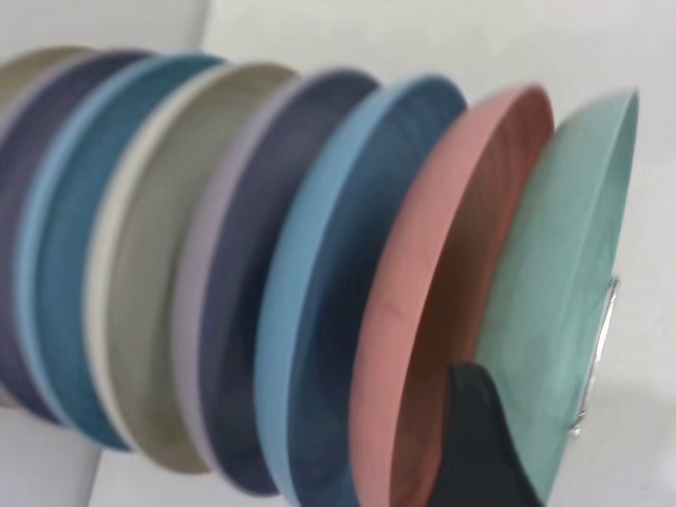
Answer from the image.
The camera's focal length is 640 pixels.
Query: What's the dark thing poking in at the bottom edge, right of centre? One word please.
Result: Gripper
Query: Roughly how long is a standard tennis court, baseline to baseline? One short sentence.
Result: A standard tennis court is about 23.77 m long.
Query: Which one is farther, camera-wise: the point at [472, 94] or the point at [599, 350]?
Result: I think the point at [472, 94].
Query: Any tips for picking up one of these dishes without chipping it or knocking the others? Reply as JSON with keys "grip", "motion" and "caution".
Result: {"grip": "pinch the rim lightly with one finger on each side", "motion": "draw it straight out along its own plane, slowly", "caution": "avoid tilting it into the neighbouring dishes"}
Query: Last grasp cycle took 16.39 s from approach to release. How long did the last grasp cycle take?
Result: 16.39 s
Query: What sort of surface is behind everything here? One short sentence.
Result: It's a plain, pale, off-white surface.
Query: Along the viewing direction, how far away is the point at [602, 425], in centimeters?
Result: About 34.8 cm from the camera.
